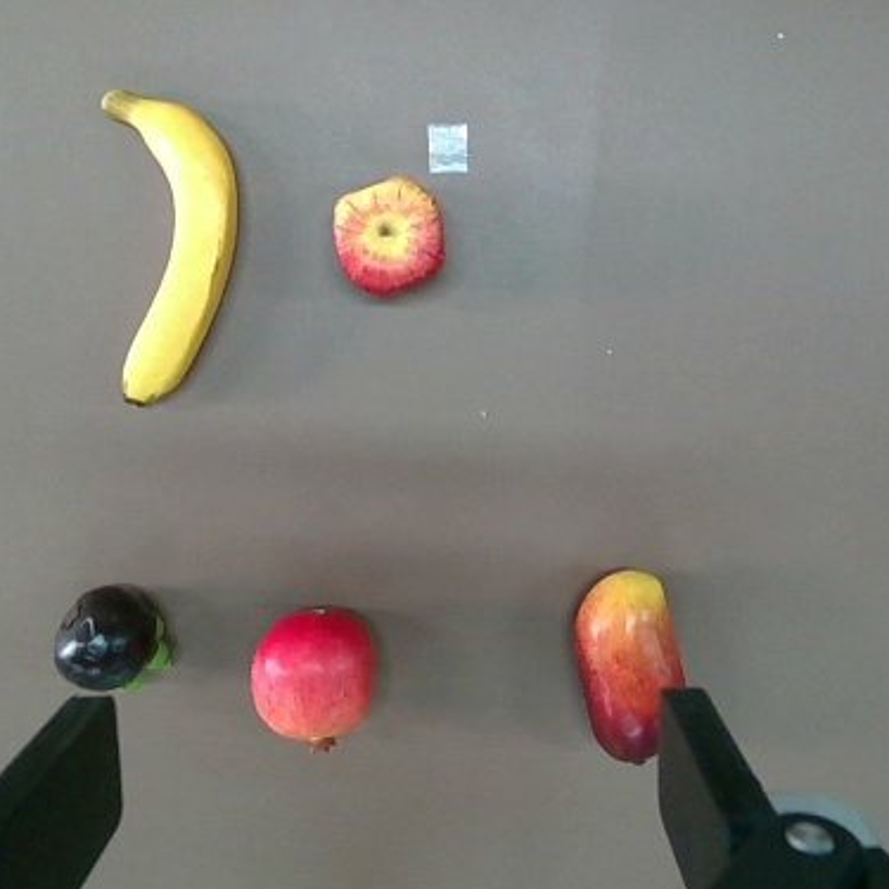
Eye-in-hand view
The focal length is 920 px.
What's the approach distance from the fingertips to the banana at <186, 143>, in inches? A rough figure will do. Around 15 in
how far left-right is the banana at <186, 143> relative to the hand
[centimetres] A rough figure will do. 15 cm to the left
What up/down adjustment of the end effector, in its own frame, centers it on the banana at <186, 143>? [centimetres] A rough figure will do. 16 cm up
